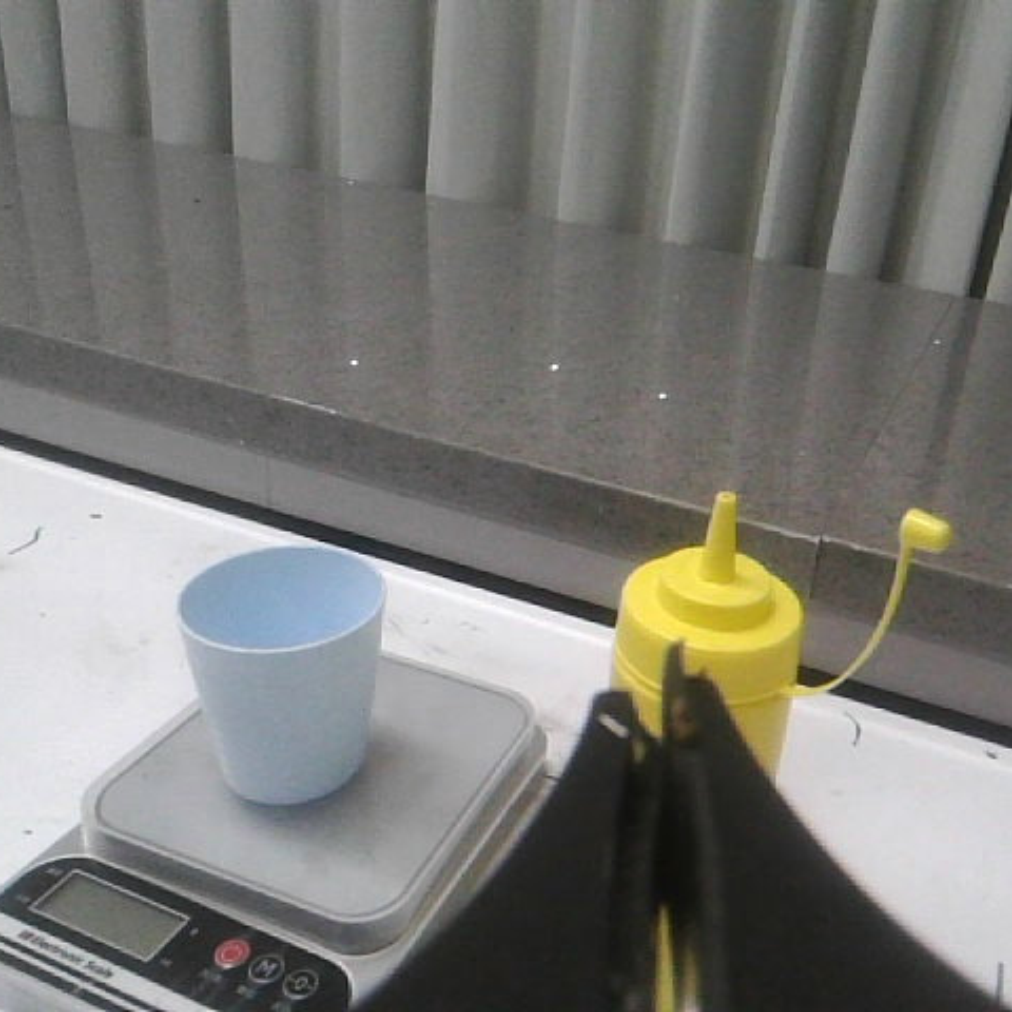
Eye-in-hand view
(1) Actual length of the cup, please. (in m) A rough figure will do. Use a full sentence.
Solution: In real life, the cup is about 0.10 m long.
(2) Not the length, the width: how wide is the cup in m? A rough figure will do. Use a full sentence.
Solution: A gripper closing on the cup needs an opening of about 0.06 m.
